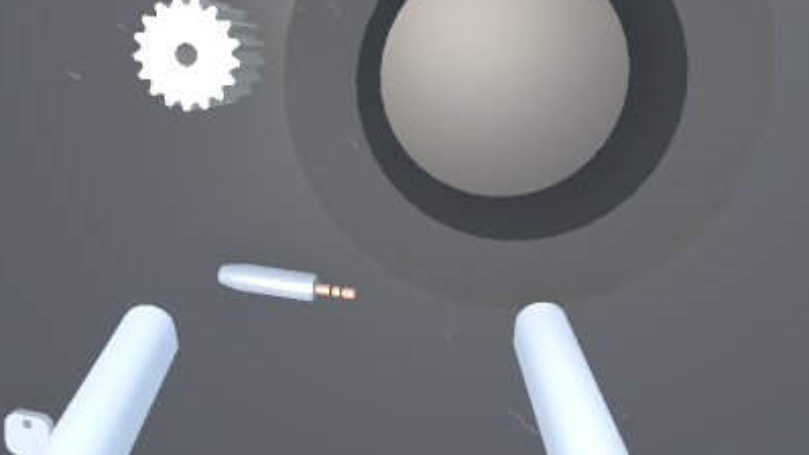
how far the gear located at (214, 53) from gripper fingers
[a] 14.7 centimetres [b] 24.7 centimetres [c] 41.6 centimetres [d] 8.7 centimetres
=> d
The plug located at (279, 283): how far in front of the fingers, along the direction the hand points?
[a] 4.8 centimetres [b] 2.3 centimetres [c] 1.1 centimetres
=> a
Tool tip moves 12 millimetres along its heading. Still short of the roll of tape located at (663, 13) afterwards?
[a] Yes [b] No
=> a
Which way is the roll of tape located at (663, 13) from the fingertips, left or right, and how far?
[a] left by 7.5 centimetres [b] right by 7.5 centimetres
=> b
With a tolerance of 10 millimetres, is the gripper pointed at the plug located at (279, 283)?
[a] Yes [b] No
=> b
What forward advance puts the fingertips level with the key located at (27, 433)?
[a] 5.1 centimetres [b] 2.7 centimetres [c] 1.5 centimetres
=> a
